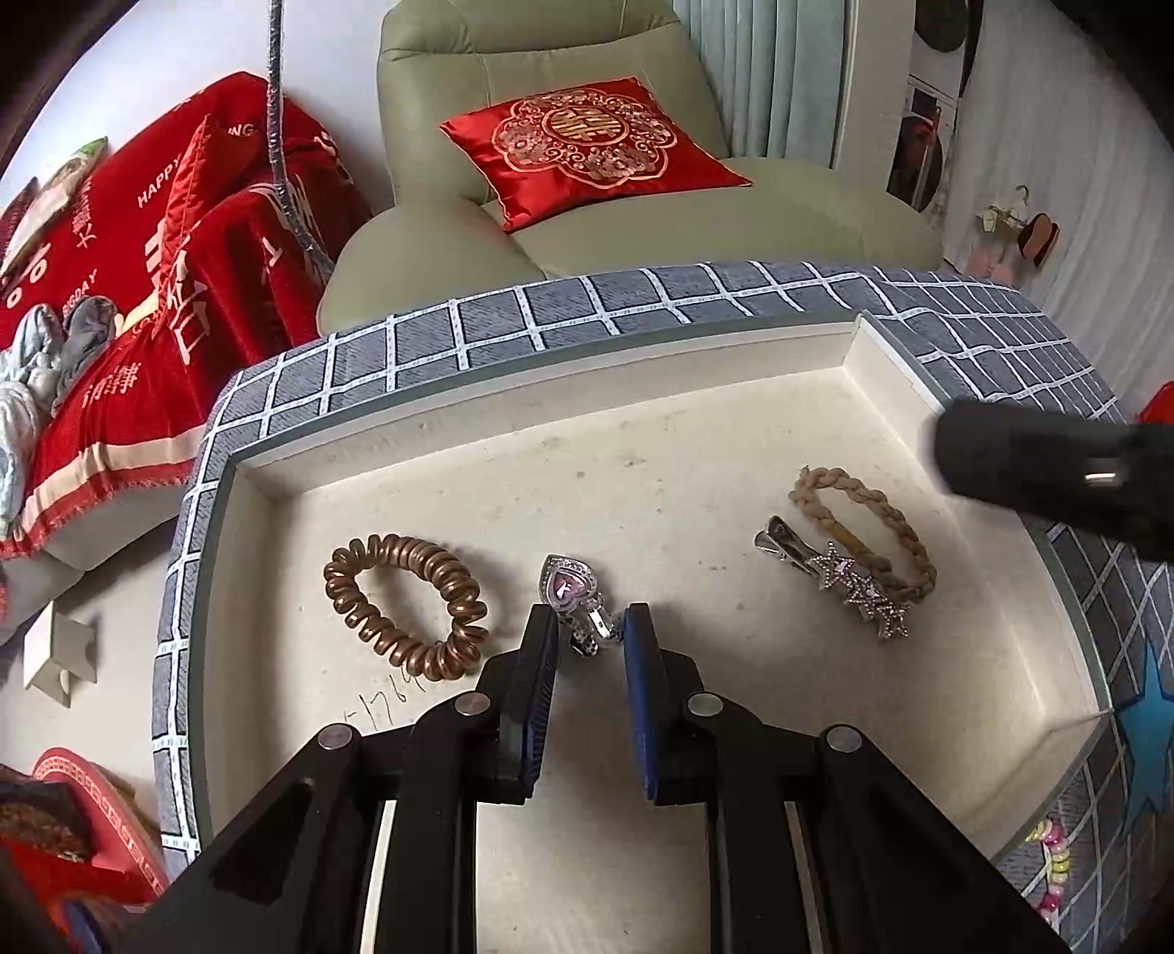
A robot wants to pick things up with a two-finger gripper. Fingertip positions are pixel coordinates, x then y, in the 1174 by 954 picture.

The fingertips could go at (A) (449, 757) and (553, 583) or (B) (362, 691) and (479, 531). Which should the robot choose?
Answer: B

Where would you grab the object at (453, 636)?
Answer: [[355, 676], [469, 532]]

